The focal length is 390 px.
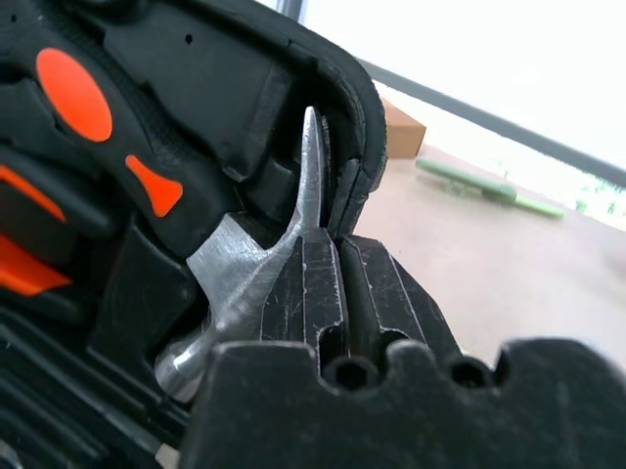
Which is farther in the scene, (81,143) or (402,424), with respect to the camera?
(81,143)

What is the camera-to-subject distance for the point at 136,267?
0.136 metres

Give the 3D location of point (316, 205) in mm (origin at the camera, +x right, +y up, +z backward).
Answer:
(2, 9, -118)

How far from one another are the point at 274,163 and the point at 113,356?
9.4 cm

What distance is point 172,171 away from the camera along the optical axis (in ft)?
0.410

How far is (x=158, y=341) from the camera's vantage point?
13.8 centimetres

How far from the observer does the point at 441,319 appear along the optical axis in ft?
0.243

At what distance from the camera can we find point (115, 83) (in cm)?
12.5

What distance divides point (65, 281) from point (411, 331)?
13.7 centimetres

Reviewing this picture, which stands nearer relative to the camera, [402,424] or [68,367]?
[402,424]

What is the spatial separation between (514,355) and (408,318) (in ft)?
0.058

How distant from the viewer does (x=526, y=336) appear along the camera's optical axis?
26.8cm

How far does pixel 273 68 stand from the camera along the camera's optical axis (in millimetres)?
116

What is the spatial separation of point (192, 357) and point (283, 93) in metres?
0.091

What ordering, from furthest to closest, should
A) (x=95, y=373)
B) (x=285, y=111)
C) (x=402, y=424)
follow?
(x=95, y=373) > (x=285, y=111) > (x=402, y=424)

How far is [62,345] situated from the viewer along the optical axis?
0.470 ft

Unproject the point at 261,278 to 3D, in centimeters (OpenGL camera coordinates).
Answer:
(-1.4, -1.3, -11.5)

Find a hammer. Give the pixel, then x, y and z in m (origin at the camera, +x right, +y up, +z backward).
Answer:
(244, 270), at (-0.020, -0.011, -0.118)
